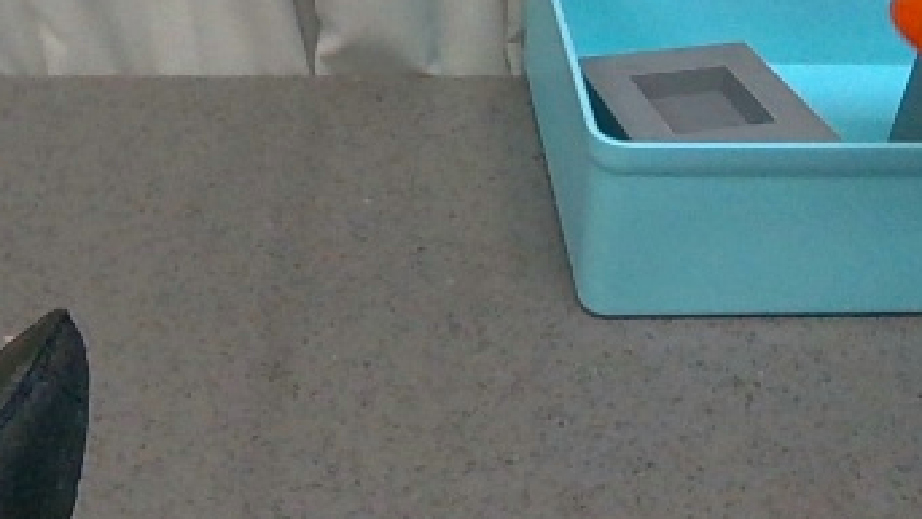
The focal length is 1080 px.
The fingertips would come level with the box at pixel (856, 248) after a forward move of 294 millimetres.
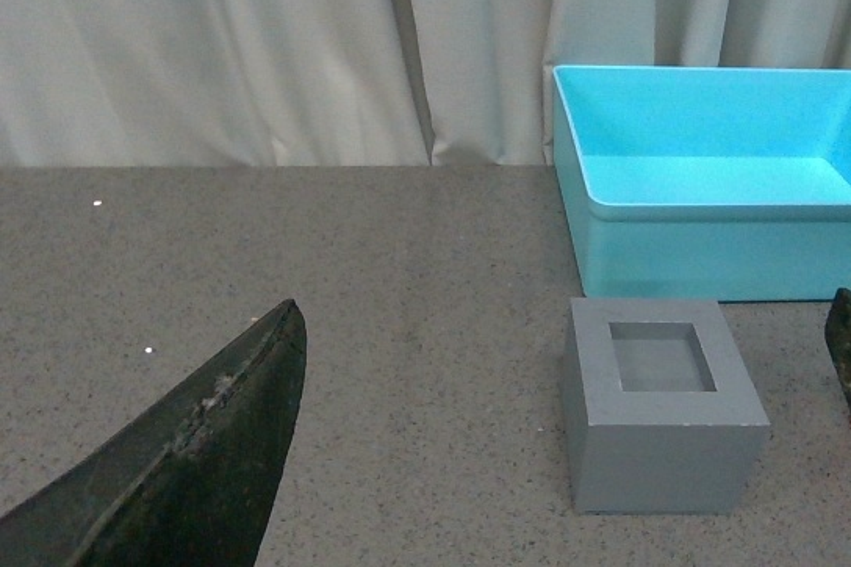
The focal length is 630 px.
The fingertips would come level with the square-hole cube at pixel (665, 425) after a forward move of 130 millimetres.
